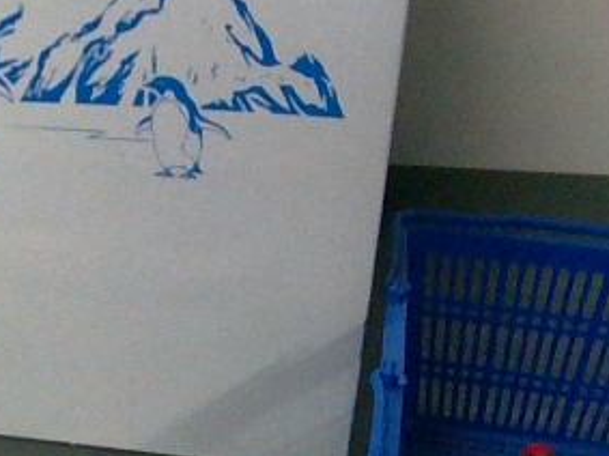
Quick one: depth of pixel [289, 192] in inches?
27.1

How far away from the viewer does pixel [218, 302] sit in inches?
29.0

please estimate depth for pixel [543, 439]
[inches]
37.2

